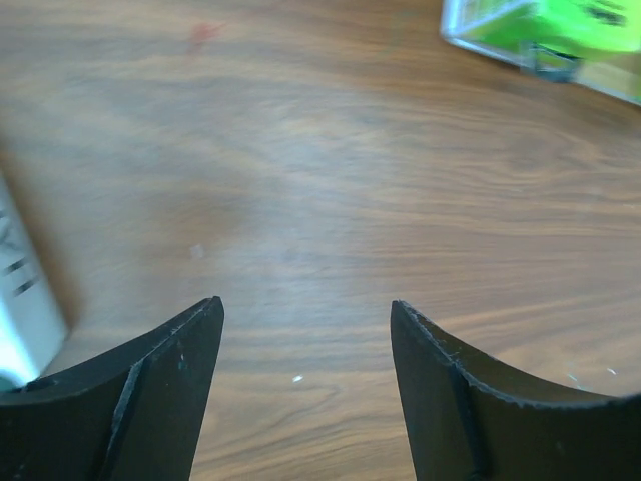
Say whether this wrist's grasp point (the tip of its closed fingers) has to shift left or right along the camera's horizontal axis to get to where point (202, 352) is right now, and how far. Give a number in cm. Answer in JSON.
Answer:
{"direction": "left", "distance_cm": 3.2}

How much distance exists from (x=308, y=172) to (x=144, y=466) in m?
0.20

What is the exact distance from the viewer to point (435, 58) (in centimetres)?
27.5

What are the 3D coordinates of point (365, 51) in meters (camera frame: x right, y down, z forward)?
(0.025, -0.127, 0.256)

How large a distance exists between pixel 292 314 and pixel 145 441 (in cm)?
18.4

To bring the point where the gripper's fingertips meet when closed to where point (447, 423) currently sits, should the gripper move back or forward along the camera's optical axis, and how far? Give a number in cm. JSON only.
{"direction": "back", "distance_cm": 6.5}

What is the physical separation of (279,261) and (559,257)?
10.30 inches

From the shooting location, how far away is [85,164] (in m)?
0.21

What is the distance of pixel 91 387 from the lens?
6.9cm

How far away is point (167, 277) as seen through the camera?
23.4cm

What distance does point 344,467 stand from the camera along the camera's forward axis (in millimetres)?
304

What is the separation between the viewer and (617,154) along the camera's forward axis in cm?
36.1

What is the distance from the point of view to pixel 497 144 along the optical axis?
12.11 inches

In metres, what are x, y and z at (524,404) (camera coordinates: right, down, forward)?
(0.028, 0.022, 0.054)

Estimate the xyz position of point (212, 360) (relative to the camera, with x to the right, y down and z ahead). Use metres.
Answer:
(-0.040, 0.041, 0.136)

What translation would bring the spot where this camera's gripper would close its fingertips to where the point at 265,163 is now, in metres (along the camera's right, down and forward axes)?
(-0.030, -0.074, 0.096)

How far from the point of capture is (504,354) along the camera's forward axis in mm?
348

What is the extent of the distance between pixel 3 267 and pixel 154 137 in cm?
9.7

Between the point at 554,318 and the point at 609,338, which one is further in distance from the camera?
the point at 609,338

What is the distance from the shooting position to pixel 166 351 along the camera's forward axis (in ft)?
0.31

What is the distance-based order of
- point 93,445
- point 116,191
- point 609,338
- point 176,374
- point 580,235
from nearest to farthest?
1. point 93,445
2. point 176,374
3. point 116,191
4. point 580,235
5. point 609,338

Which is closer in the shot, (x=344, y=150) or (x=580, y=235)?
(x=344, y=150)

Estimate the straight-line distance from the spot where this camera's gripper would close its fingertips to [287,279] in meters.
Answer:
0.12

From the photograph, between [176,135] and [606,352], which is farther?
[606,352]

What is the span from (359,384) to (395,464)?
0.09 metres

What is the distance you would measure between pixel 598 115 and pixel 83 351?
43.7 centimetres

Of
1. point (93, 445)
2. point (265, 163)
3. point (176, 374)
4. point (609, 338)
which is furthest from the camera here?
point (609, 338)
